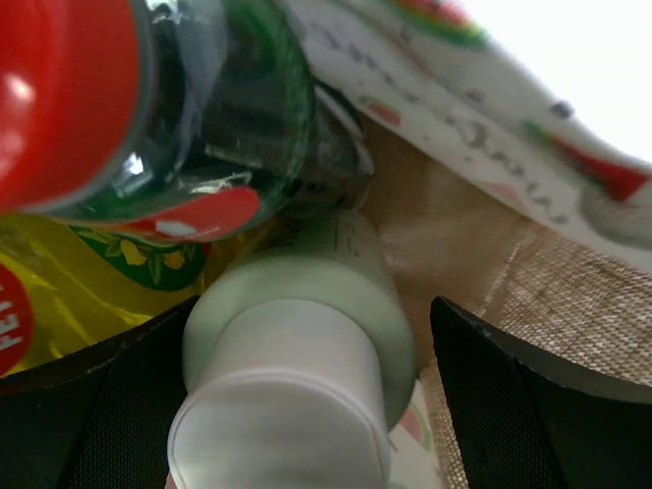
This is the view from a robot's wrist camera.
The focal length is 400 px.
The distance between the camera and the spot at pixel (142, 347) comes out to 9.7 cm.
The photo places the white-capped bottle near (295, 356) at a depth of 8.2 cm.
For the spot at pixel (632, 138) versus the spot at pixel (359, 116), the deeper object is the spot at pixel (359, 116).
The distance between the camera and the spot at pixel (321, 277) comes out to 10.6 cm.
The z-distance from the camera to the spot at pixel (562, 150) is 7.8 cm.
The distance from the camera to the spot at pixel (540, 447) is 7.4 cm.
